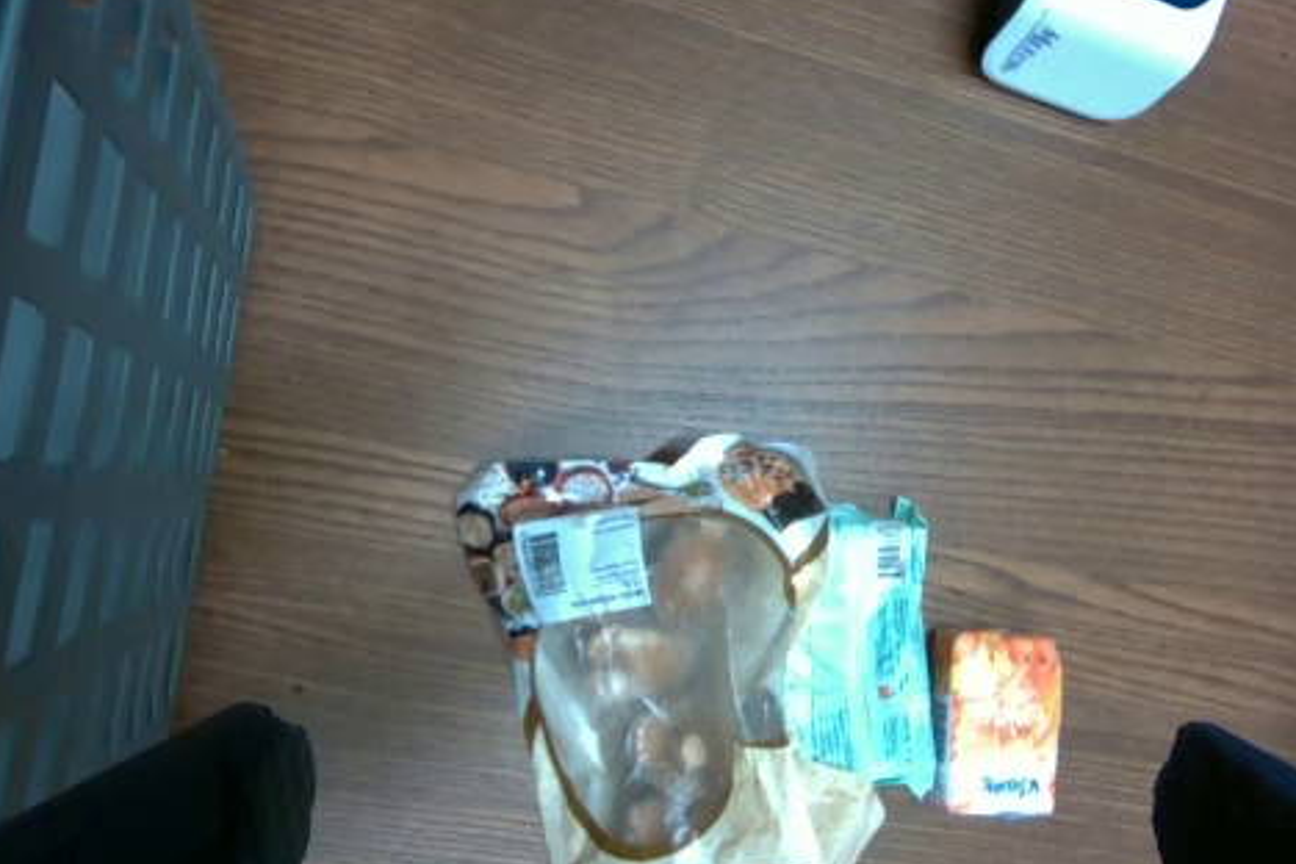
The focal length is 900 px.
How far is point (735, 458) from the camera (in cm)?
37.6
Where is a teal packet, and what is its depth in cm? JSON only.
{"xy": [854, 671], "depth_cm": 37.4}
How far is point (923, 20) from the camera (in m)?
0.43
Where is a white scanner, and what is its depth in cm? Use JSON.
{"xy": [1106, 12], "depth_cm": 38.2}
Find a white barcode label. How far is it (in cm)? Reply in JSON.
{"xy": [585, 574], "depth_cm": 34.0}
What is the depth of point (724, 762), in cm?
37.1
